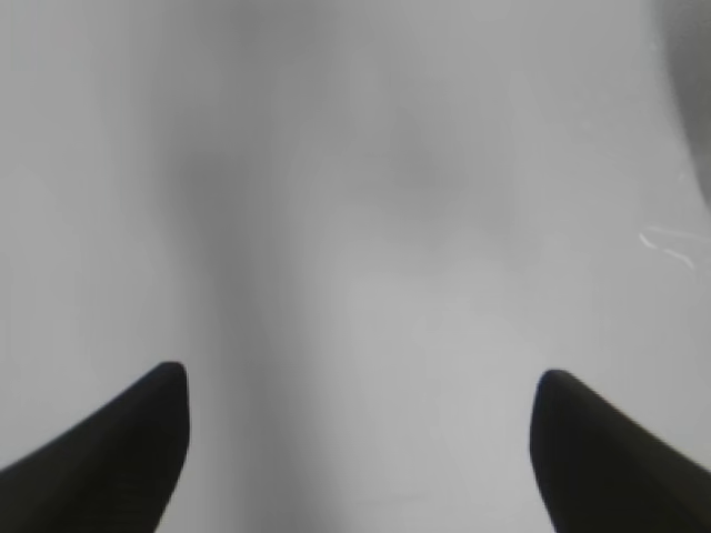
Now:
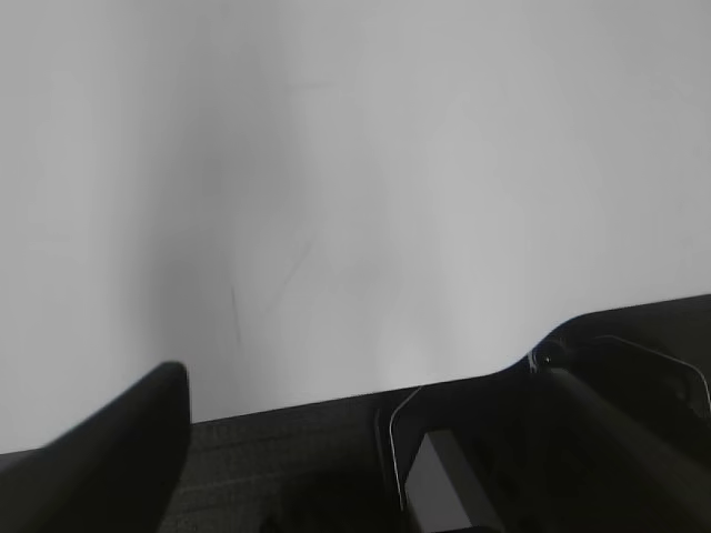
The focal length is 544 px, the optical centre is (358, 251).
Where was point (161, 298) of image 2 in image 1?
out of view
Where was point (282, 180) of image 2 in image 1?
out of view
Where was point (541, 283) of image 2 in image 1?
out of view
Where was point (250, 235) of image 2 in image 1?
out of view
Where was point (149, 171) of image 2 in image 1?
out of view
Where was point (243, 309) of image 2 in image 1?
out of view
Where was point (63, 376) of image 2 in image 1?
out of view
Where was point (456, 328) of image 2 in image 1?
out of view
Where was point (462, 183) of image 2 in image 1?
out of view
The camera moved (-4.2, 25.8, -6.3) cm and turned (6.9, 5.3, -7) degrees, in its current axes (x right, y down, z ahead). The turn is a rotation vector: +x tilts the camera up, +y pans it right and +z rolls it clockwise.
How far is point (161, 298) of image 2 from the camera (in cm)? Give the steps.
Match in image 1: out of view, so can't triangulate
Depth by eye ≈ 32.6 cm
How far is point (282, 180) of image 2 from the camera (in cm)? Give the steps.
Match in image 1: out of view, so can't triangulate
Depth by eye ≈ 32.8 cm
